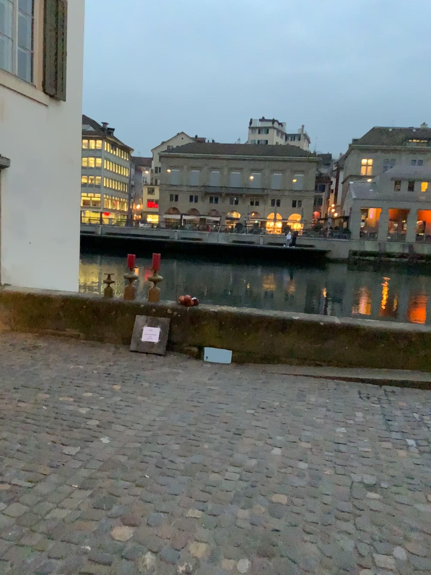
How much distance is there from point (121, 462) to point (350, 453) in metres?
1.50

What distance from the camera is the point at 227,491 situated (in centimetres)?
258

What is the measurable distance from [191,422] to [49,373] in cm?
176

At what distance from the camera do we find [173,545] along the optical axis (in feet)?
6.81

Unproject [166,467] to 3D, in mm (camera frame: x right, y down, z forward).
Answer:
(-289, 1106, 2828)

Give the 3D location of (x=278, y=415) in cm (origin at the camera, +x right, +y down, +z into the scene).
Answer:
(52, 109, 385)

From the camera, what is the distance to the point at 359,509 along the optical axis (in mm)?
2473

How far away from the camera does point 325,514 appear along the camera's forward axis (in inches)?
95.0

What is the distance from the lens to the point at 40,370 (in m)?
4.67

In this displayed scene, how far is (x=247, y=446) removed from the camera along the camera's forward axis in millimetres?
3189

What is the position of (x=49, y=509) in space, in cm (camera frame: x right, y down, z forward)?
(-81, 112, 233)

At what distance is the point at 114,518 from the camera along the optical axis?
7.40 ft

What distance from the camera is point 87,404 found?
12.6ft

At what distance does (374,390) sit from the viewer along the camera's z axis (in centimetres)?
486

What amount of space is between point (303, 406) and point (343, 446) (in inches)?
33.3
